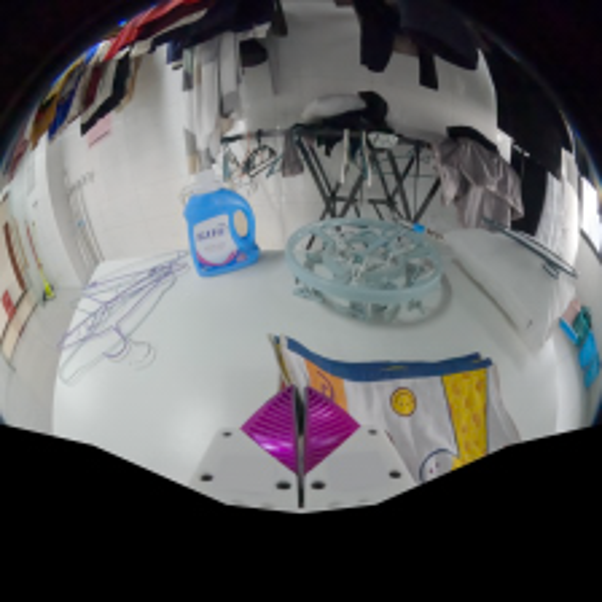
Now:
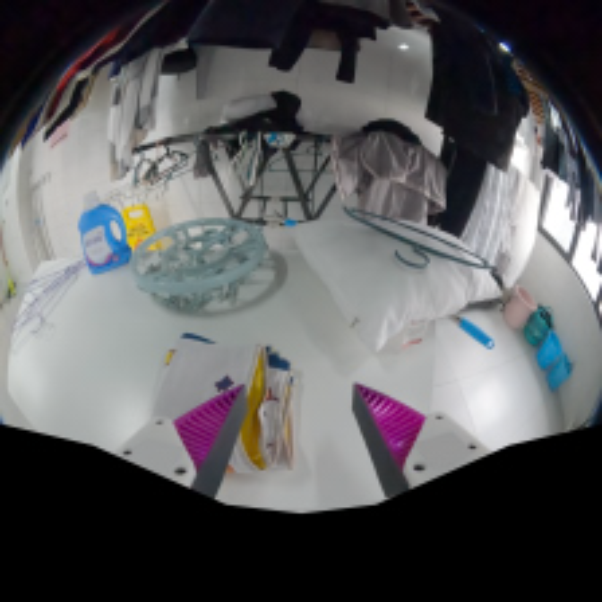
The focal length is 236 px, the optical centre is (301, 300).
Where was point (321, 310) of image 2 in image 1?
[489, 315]
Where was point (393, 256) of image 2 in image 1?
[541, 267]
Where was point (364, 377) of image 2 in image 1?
[530, 370]
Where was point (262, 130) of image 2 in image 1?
[365, 129]
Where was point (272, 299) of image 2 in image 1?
[452, 305]
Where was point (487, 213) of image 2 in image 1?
[548, 219]
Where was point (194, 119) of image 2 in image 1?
[267, 116]
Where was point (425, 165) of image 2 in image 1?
[507, 174]
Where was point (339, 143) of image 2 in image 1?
[440, 149]
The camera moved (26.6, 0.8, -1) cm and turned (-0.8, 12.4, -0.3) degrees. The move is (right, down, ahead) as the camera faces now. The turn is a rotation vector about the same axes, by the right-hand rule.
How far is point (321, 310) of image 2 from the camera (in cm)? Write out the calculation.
Match in image 1: (489, 315)
Lens distortion: too large to triangulate
Estimated depth ≈ 45.8 cm
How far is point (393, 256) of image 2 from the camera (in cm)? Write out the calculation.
Match in image 1: (541, 267)
Lens distortion: too large to triangulate
Estimated depth ≈ 38.0 cm
